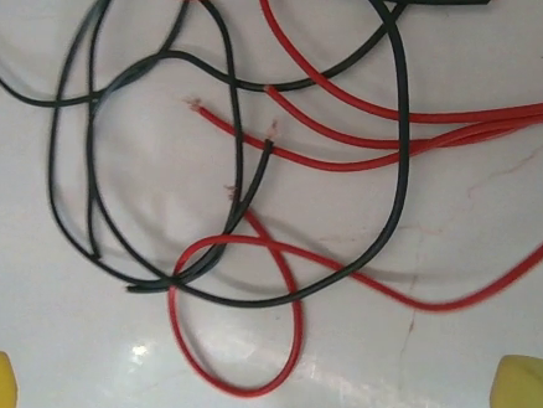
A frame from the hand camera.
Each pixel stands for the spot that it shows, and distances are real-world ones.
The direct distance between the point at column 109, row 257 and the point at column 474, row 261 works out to sixteen centimetres.
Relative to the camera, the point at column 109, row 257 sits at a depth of twenty-three centimetres.
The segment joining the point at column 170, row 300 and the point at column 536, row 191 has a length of fifteen centimetres.
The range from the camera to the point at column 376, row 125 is seventeen centimetres.
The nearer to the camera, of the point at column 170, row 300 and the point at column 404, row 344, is the point at column 404, row 344.
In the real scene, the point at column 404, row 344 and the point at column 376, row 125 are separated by eight centimetres, point to point.
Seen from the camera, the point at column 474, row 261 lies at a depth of sixteen centimetres.
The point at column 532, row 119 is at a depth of fifteen centimetres.
